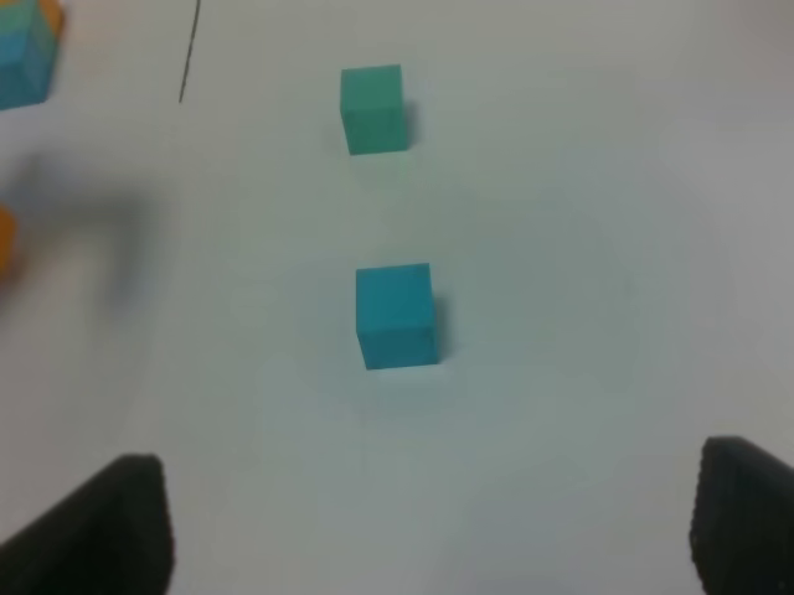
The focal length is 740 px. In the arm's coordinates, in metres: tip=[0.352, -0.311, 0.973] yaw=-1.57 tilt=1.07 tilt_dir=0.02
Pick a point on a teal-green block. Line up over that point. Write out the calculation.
Teal-green block: pixel (374, 109)
Going straight down, the gripper lands: below the picture
Offset right in the picture ≈ -0.022 m
Offset up in the picture ≈ 0.347 m
Picture right, in the arm's axes = (cos(yaw), sin(yaw)) = (cos(-1.57), sin(-1.57)) = (0.001, -1.000)
Picture up, in the arm's axes = (-sin(yaw), cos(yaw)) = (1.000, 0.001)
Move = offset right · picture right + offset up · picture up = -0.022 · (0.001, -1.000) + 0.347 · (1.000, 0.001) = (0.347, 0.022) m
New position = tip + move = (0.352, -0.311) + (0.347, 0.022) = (0.699, -0.289) m
Length of the move = √(0.347² + 0.022²) = 0.348 m
Already lined up (within 0.02 m)? 0.348 ≥ 0.02, so no
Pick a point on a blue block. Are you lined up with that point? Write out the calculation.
Blue block: pixel (397, 314)
Going straight down, the gripper lands: below the picture
Offset right in the picture ≈ -0.009 m
Offset up in the picture ≈ 0.183 m
Picture right, in the arm's axes = (cos(yaw), sin(yaw)) = (cos(-1.57), sin(-1.57)) = (0.001, -1.000)
Picture up, in the arm's axes = (-sin(yaw), cos(yaw)) = (1.000, 0.001)
Move = offset right · picture right + offset up · picture up = -0.009 · (0.001, -1.000) + 0.183 · (1.000, 0.001) = (0.183, 0.009) m
New position = tip + move = (0.352, -0.311) + (0.183, 0.009) = (0.535, -0.302) m
Length of the move = √(0.183² + 0.009²) = 0.183 m
Lined up (within 0.02 m)? 0.183 ≥ 0.02, so no
